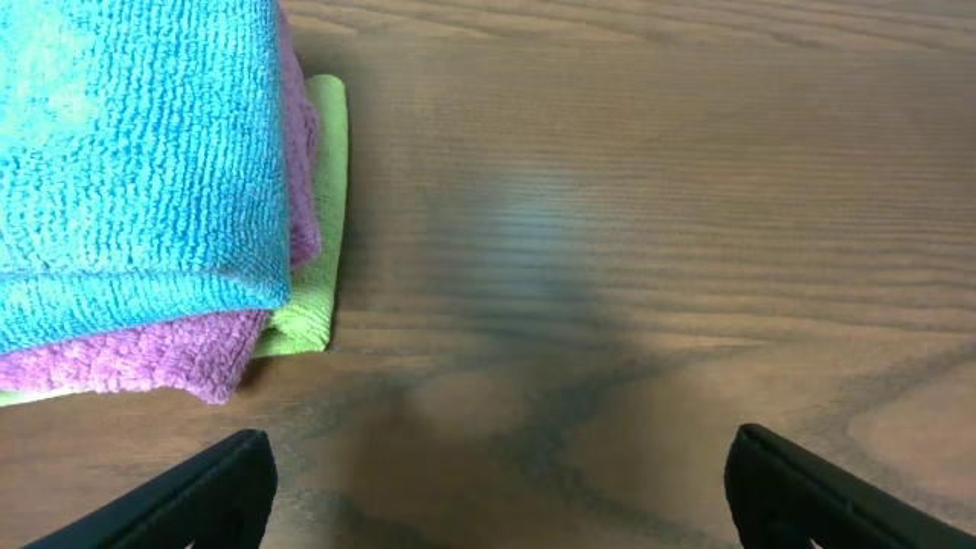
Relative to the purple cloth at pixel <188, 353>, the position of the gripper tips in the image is lower.
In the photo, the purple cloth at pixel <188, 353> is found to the left of the gripper.
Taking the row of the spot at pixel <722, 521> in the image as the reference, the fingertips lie above it.
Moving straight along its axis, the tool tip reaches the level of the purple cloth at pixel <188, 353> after 5 centimeters.
